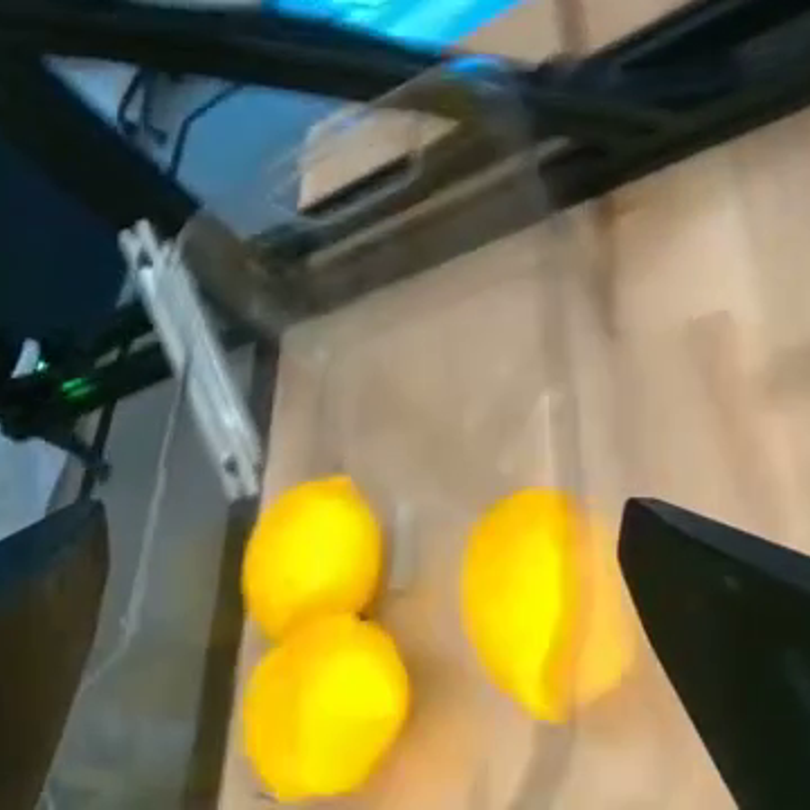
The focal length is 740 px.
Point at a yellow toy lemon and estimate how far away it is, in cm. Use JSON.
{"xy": [329, 689], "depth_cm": 23.9}
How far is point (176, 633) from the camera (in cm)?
37.9
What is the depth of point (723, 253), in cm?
28.5
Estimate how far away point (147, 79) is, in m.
0.323
